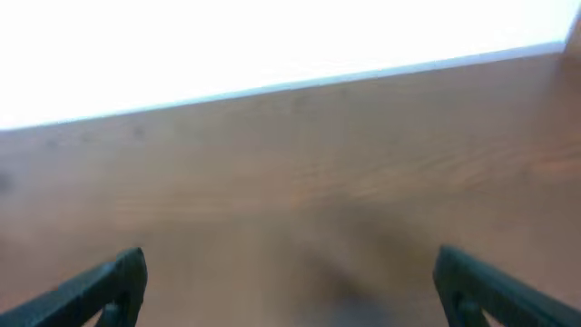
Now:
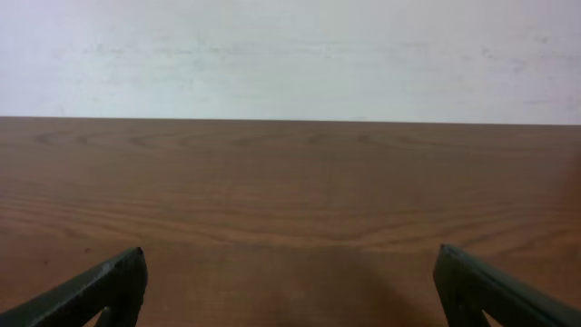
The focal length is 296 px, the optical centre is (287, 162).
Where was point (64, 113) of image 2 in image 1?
[61, 116]
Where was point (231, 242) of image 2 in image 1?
[239, 211]
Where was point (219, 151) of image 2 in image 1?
[214, 130]
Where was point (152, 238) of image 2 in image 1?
[173, 218]
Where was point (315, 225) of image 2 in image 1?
[309, 185]
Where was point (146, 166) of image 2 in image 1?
[152, 156]
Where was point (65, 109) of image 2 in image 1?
[62, 112]
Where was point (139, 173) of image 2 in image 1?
[147, 163]
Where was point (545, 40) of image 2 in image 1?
out of view
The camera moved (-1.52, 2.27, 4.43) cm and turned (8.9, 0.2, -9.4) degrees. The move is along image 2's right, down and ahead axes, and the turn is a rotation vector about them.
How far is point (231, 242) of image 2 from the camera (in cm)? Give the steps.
In image 1: (239, 211)
Lens distortion: small
With the camera's turn undone = (239, 211) rotated by (-8.9, -0.2, 9.4) degrees = (225, 251)
Disparity in y = 251 − 242 = 9 px, too small to triangulate
Depth ≈ 32.5 cm
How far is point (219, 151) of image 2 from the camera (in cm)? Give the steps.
In image 1: (214, 130)
Lens distortion: small
With the camera's turn undone = (214, 130) rotated by (-8.9, -0.2, 9.4) degrees = (216, 164)
Disparity in y = 164 − 151 = 13 px
Pixels from centre = 164 − 162 = 2 px
Depth = (focal length × move down − pixels from centre × move ahead) ÷ disparity = (296 × 2.27 − 2 × 4.43) ÷ 13 = (671.92 − 8.86) ÷ 13 = 663.06 ÷ 13 = 51.0 cm
